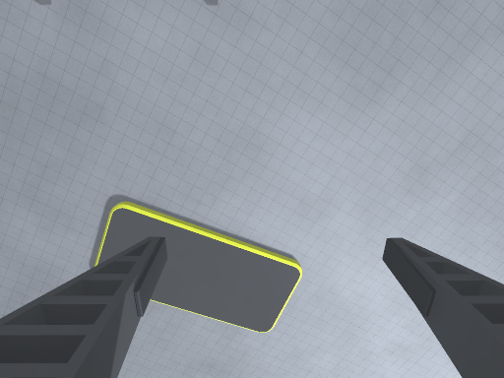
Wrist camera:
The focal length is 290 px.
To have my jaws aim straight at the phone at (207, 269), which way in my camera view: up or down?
down
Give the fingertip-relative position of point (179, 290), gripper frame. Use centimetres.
left: 6.0 centimetres, then down: 9.8 centimetres, then forward: 9.3 centimetres
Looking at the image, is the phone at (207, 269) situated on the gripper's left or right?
left
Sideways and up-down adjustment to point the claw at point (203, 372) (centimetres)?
left: 4.9 centimetres, then down: 19.2 centimetres
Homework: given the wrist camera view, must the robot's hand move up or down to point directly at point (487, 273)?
down
